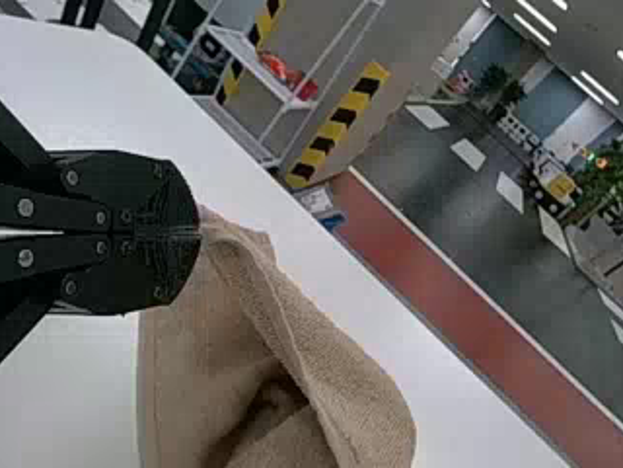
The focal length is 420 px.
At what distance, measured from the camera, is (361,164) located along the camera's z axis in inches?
133.91

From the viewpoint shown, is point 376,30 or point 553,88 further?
point 553,88

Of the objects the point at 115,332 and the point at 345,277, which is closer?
the point at 115,332

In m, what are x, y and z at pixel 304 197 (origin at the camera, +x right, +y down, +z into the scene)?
(-0.031, -0.184, 2.171)

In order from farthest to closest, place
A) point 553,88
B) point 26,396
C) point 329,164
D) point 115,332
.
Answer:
point 553,88, point 329,164, point 115,332, point 26,396

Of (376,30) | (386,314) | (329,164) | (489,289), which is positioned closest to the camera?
(386,314)

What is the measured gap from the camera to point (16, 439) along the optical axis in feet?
0.738

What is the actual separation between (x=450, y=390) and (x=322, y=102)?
1875 mm

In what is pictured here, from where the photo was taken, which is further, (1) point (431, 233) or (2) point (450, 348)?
(1) point (431, 233)

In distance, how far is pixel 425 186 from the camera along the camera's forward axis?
403.6 cm

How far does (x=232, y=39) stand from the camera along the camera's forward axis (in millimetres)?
1989

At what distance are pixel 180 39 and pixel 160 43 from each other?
15.0 cm

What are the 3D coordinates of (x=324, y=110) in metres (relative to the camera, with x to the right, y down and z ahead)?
(0.068, -0.632, 2.154)

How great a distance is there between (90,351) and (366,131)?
2.455 metres

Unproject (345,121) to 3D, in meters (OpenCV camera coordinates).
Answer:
(0.177, -0.572, 2.146)

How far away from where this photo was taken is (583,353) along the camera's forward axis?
10.782 feet

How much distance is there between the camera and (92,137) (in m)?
0.426

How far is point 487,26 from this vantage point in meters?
6.045

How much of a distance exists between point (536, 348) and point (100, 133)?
3114 mm

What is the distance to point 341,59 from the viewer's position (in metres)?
2.025

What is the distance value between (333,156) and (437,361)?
2.046 meters

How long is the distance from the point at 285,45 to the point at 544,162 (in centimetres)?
520.2

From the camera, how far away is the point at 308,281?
0.462 meters
